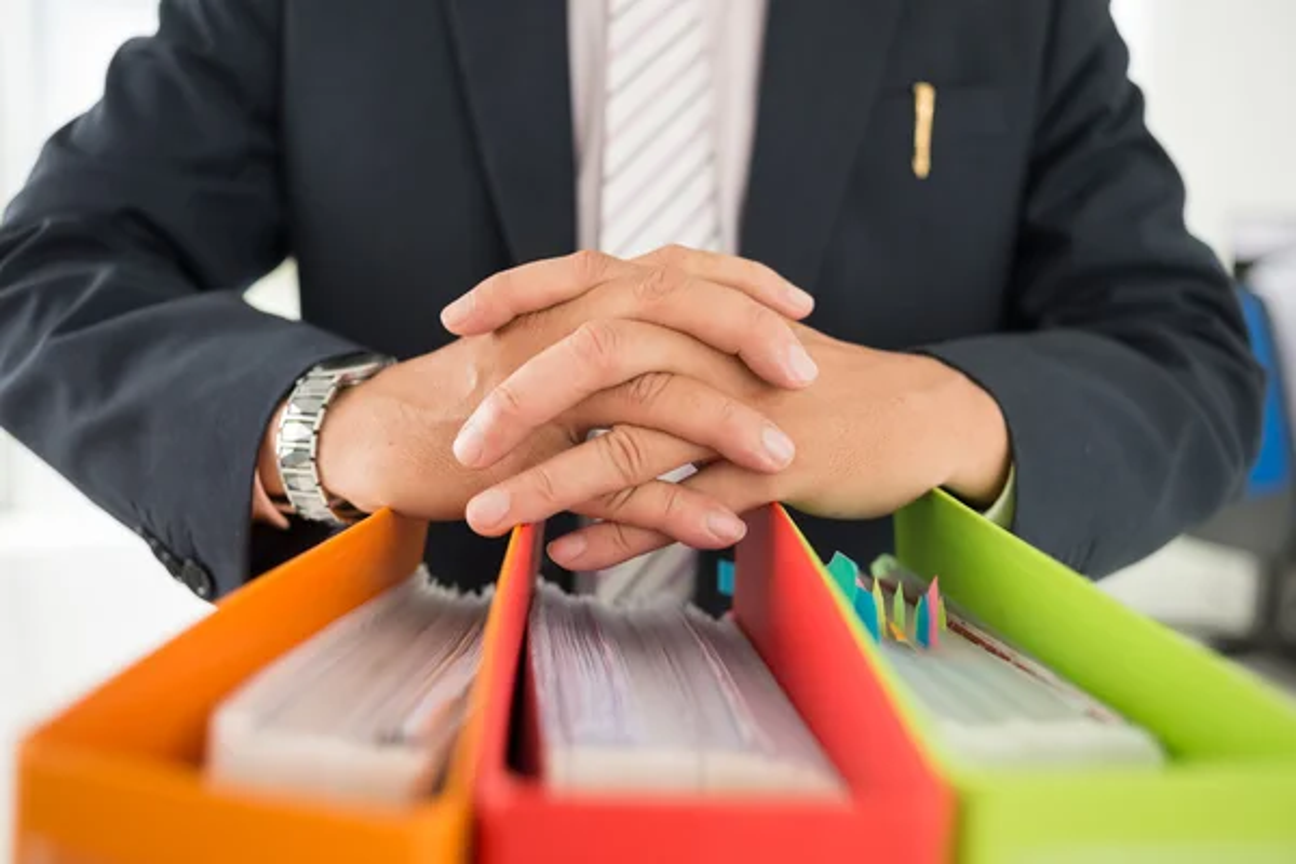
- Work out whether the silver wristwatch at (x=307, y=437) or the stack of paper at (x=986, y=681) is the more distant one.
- Of the silver wristwatch at (x=307, y=437) and the stack of paper at (x=986, y=681), the one sitting further away is the silver wristwatch.
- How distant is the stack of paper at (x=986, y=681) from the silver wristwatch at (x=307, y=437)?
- The Euclidean distance from the silver wristwatch at (x=307, y=437) to the stack of paper at (x=986, y=681) measures 11.0 in.
